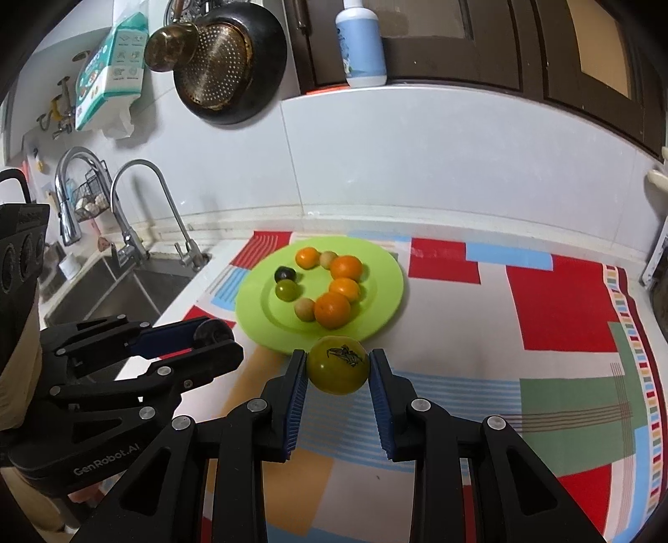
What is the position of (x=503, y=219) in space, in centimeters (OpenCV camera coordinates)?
(25.3, -10.3, 32.5)

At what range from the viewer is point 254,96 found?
280 millimetres

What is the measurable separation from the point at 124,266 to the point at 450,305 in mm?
809

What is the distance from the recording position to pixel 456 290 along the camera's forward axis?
1.013ft

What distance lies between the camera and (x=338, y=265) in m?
0.319

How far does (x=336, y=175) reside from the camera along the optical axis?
14.54 inches

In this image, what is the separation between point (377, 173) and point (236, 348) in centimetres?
31.6

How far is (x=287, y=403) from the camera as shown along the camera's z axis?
7.8 cm

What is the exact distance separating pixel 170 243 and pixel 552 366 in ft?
2.619

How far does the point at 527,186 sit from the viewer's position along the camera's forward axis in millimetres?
276

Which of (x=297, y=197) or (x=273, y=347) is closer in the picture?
(x=273, y=347)

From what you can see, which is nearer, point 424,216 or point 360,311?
point 360,311

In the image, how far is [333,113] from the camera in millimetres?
300

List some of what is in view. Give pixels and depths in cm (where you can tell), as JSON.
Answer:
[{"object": "round green fruit", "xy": [337, 365], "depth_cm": 10.3}, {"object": "steel sink", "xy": [117, 284], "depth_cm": 50.7}, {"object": "patterned cloth", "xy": [559, 309]}, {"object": "largest", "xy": [332, 310], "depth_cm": 26.7}]

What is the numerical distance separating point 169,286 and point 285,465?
0.432 metres

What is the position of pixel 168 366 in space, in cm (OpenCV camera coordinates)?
(-7.7, 3.6, 9.5)

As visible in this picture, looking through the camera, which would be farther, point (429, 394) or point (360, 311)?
point (360, 311)

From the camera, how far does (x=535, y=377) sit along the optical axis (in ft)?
0.648
